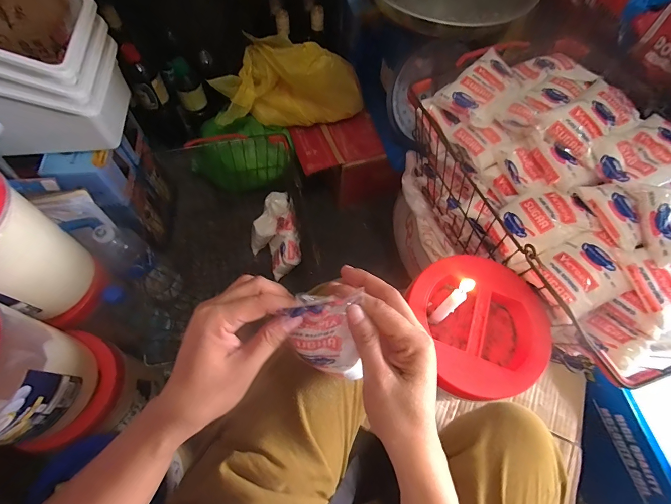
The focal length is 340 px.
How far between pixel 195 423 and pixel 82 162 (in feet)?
1.91

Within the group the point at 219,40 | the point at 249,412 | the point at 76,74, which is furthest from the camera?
the point at 219,40

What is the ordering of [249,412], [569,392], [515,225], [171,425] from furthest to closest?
[569,392] > [515,225] > [249,412] > [171,425]

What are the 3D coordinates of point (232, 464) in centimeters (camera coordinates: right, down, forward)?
(-9.7, 20.0, 32.4)

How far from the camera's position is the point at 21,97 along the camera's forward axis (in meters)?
0.49

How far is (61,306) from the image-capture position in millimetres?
547

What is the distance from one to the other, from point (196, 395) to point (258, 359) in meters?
0.04

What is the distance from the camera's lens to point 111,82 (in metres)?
0.55

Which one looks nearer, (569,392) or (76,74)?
(76,74)

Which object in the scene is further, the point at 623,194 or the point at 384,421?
the point at 623,194

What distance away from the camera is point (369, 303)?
0.24 metres

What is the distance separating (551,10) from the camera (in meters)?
0.68

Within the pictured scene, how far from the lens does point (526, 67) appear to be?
1.766 ft

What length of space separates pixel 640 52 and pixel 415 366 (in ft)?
2.07

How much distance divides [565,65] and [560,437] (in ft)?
1.91

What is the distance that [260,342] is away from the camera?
24.2 cm

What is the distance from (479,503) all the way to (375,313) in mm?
305

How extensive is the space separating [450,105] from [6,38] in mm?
680

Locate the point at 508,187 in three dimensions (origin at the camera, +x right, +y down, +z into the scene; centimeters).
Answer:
(23.9, -8.8, 47.3)

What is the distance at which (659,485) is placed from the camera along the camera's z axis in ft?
1.71

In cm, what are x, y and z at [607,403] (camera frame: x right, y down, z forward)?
(46.3, 25.8, 58.4)

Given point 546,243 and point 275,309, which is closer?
point 275,309

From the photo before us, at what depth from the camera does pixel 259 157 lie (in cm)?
82.5
